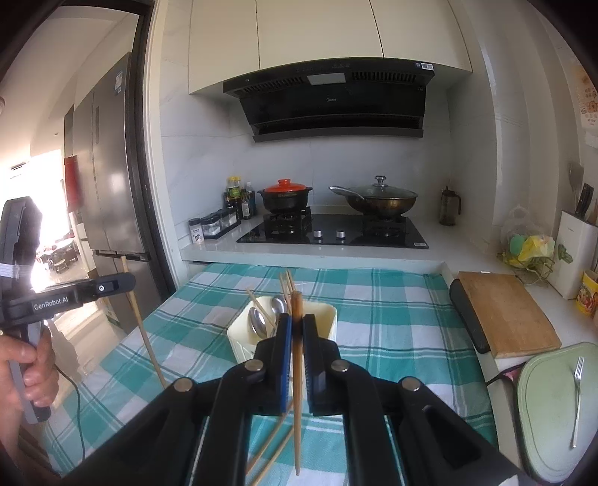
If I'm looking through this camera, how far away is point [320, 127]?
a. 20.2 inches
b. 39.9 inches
b
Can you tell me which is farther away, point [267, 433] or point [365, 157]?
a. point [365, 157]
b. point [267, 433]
a
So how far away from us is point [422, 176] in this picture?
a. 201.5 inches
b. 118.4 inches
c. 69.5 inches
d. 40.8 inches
d
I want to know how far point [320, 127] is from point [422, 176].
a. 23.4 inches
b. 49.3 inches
a
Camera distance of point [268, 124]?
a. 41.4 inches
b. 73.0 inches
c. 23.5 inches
a
